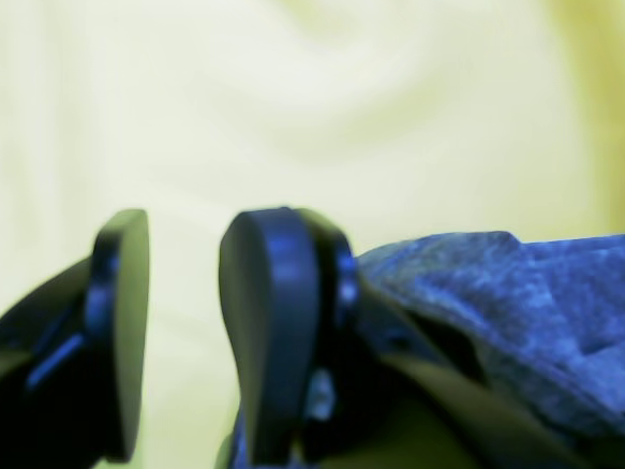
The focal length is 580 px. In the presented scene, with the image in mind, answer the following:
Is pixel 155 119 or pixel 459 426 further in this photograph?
pixel 155 119

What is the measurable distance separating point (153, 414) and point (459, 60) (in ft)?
0.650

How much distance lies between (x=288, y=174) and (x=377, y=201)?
38mm

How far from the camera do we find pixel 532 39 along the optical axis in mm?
289

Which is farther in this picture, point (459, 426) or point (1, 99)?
point (1, 99)

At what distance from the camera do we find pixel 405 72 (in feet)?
0.872

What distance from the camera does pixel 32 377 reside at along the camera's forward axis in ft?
0.246

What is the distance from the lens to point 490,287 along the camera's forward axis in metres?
0.216

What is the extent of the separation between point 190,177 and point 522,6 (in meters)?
0.174

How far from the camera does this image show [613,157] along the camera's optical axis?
0.286 metres

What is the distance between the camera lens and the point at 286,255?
0.306 feet

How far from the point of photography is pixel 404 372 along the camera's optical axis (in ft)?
0.264

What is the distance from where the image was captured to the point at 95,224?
211mm

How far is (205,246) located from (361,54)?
0.108m

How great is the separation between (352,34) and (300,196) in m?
0.076

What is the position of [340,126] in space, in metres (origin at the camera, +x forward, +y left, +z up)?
(0.251, -0.010, 0.044)

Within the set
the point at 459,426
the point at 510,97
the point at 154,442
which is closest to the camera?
the point at 459,426

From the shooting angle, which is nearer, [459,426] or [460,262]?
[459,426]

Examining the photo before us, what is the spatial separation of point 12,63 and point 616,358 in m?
0.268

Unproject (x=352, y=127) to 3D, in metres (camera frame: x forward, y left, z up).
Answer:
(0.252, -0.015, 0.044)

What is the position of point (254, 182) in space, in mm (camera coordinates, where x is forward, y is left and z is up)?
(234, 24, 20)

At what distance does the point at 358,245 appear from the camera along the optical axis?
0.241m

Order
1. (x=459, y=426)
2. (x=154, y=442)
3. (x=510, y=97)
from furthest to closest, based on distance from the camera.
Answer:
(x=510, y=97), (x=154, y=442), (x=459, y=426)
